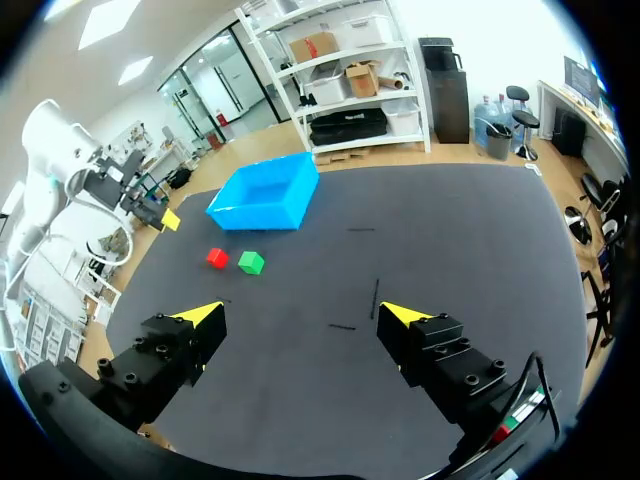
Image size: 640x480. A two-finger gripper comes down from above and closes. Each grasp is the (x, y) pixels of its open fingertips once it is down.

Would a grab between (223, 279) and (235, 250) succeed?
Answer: No

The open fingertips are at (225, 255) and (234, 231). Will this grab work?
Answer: No

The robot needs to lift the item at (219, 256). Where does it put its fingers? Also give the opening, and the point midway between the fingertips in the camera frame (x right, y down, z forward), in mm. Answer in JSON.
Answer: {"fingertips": [[208, 274], [226, 245]], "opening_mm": 76, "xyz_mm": [-197, 57, 425]}

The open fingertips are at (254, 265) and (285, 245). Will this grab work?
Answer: No

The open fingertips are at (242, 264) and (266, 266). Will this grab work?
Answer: Yes

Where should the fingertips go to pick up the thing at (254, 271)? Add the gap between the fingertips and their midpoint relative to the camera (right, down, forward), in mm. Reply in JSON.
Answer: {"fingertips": [[245, 279], [264, 253]], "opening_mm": 60, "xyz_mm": [-97, 59, 371]}

